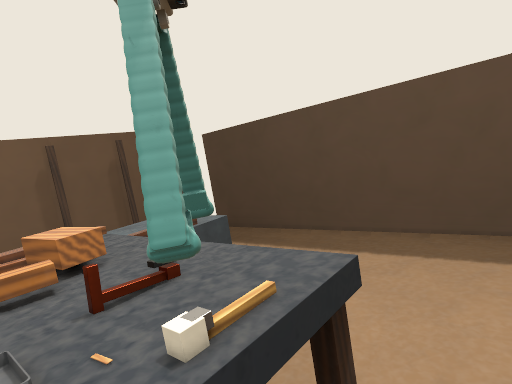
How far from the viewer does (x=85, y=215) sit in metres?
3.87

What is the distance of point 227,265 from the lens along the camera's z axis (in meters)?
1.09

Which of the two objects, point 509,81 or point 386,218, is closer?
point 509,81

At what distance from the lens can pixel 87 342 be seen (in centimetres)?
72.8

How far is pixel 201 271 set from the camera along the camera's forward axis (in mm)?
1074

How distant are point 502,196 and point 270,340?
3.20 meters

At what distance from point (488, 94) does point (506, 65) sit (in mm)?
251

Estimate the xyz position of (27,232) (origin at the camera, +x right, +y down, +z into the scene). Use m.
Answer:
(-2.420, 0.429, 3.426)

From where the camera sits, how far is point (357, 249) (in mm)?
3306

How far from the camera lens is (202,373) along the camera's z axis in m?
0.55

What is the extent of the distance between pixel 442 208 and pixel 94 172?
12.987ft

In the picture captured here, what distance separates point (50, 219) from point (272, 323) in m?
3.72

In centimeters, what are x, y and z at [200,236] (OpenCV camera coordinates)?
(-53.7, 43.1, 313.2)

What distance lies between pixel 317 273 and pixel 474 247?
2646 millimetres

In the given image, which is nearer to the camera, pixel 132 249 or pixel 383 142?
pixel 132 249

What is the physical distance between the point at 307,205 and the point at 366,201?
820mm

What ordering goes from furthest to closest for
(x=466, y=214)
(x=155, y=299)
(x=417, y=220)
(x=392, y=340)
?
1. (x=417, y=220)
2. (x=466, y=214)
3. (x=392, y=340)
4. (x=155, y=299)

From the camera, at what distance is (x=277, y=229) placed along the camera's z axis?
4.70 meters

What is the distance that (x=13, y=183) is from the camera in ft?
11.01

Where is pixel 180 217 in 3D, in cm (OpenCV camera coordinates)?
(-6.7, 2.3, 28.7)

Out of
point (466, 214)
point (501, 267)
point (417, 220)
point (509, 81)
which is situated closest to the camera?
point (501, 267)

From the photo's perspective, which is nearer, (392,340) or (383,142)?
(392,340)

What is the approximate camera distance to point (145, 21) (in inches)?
12.76
